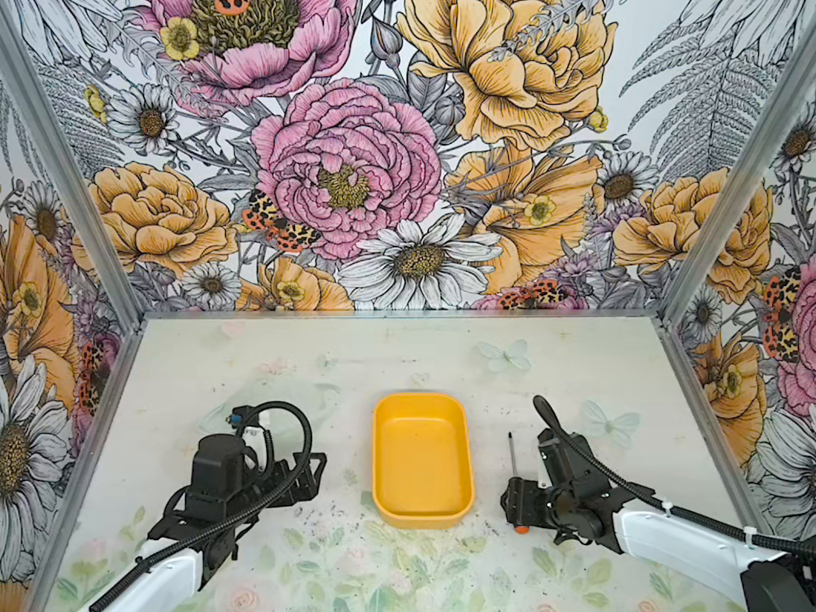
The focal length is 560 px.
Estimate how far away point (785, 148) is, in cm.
93.1
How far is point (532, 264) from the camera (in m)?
1.188
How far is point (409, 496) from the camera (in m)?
0.939
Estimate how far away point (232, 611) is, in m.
0.845
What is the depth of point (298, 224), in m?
1.105
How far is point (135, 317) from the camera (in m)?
1.254
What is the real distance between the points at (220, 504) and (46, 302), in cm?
55.1
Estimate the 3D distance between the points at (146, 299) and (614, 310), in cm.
105.6
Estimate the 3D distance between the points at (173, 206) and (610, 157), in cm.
80.5
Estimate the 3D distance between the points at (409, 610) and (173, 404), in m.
0.581
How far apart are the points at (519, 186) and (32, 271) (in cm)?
85.5
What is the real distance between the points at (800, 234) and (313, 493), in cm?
86.4
